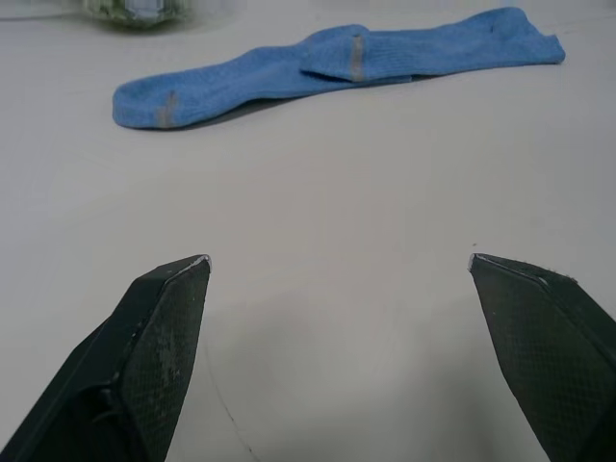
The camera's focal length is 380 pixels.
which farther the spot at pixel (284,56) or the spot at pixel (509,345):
the spot at pixel (284,56)
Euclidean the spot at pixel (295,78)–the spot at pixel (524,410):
27.2 centimeters
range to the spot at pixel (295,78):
29.6 centimeters
